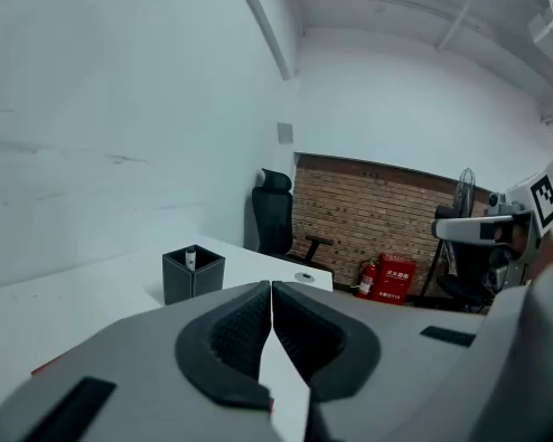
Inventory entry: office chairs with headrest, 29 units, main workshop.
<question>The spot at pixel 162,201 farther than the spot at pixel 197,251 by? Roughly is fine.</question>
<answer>About 180mm</answer>
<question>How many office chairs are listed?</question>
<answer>29 units</answer>
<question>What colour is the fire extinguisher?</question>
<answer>The fire extinguisher is red.</answer>
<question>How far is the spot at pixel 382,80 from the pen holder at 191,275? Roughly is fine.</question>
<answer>About 2196mm</answer>
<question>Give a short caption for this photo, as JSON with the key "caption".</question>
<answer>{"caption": "A gripper in front of a white table with a square pen holder on it"}</answer>
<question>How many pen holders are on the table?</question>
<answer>There is one pen holder on the table.</answer>
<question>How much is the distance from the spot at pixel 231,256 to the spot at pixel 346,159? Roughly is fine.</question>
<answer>About 1504mm</answer>
